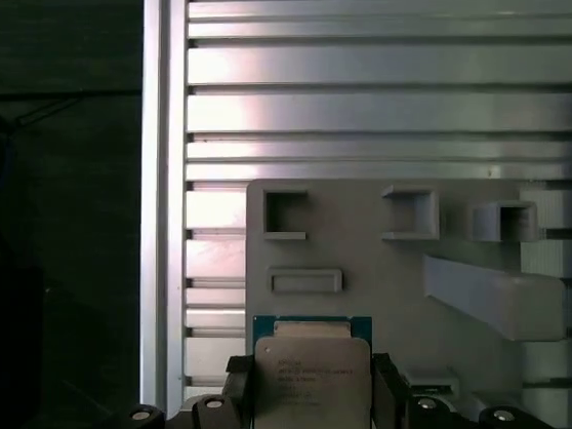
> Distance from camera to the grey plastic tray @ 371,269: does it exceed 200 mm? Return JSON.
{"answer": true}
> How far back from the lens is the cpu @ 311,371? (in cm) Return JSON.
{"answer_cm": 15.0}
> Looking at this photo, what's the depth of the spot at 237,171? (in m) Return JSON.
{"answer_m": 0.335}
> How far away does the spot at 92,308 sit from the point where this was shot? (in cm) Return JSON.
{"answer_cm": 118.2}
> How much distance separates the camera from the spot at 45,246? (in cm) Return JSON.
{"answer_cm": 119.7}
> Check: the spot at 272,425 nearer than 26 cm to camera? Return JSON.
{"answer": true}
